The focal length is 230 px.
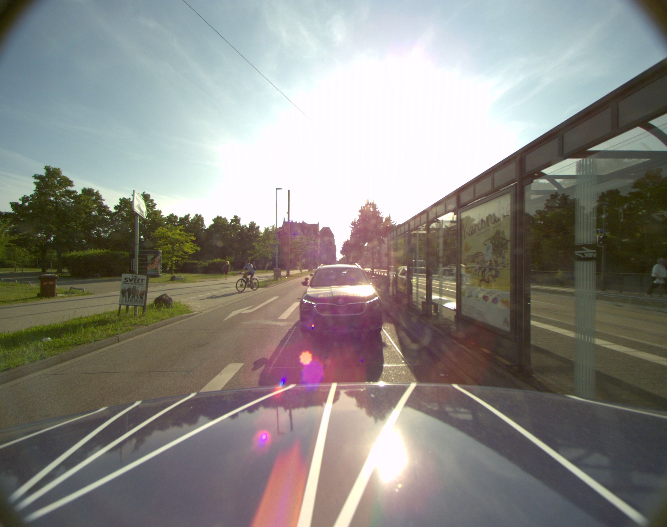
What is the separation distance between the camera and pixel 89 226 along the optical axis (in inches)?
1323

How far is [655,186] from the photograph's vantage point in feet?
9.33

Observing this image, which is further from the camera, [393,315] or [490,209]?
[393,315]

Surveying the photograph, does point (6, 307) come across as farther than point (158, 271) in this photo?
No

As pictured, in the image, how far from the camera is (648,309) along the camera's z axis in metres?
8.33

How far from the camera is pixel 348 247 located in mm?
34312

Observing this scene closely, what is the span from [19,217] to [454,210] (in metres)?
48.1

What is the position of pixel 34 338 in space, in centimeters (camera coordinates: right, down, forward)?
(-621, 150, 485)

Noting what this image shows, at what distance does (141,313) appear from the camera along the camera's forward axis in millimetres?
6472

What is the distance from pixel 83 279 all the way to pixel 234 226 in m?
35.0

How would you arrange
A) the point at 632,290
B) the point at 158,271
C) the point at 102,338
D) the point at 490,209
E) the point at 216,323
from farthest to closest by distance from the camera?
the point at 158,271 > the point at 632,290 > the point at 216,323 > the point at 102,338 > the point at 490,209

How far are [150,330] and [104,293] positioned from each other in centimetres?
971

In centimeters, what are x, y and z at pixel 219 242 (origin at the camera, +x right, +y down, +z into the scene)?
(-2565, -524, 5194)

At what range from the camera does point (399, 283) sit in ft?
25.5

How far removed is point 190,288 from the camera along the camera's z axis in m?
15.0

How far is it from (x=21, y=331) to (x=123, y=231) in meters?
42.3

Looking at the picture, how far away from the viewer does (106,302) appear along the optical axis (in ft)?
30.9

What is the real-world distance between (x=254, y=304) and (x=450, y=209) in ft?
28.0

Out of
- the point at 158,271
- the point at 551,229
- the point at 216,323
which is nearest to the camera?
the point at 216,323

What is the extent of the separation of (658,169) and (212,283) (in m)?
20.3

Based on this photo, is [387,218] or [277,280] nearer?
[387,218]

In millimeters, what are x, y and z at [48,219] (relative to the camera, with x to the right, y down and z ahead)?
(-34704, -5613, 28422)

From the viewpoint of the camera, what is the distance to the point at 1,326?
5841 mm
